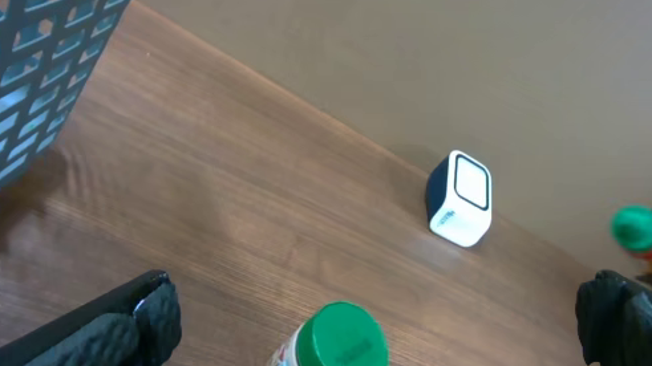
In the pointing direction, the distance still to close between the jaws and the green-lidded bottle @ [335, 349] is 7.4 centimetres.
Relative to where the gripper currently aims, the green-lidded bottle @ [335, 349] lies 2.4 centimetres to the left and 11.4 centimetres down.
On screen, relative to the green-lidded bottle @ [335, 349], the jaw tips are higher.
